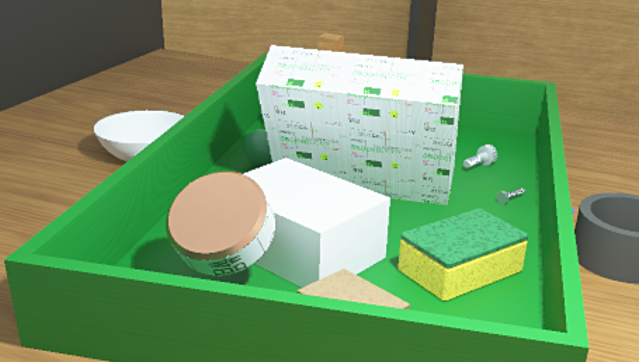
Which is farther out, the can at pixel <221, 223> or the bowl at pixel <132, 131>?
=> bowl
Tell me how far into the scene the box at pixel <364, 118> sits, measured from the camera. (Unit: centimeters)
=> 72.8
Out of the surface at <174, 348> and the surface at <212, 105>, which one is the farther away?
=> surface at <212, 105>
What's the z-distance of the surface at <48, 184> from the camera (centimeters)?
=> 83.0
If you measured from the camera, would the surface at <216, 211> or the surface at <441, 215> be closer?
=> surface at <216, 211>
What's the z-distance of the surface at <65, 215> from the camera (centimeters)?
=> 60.1
How far from the bowl at pixel <132, 131> is the surface at <216, 211> (centimeters)?
=> 36.7
Along the viewing direction, how far away is the surface at <558, 226> (centimeters)?
=> 60.4
